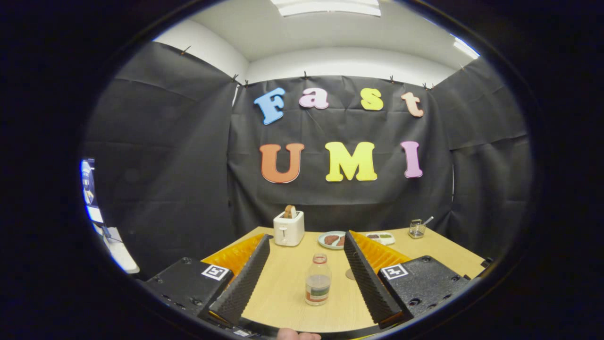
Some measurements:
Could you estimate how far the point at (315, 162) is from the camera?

Close to 109.0 cm.

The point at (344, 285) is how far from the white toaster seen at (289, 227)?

Around 40.9 cm, point to point.

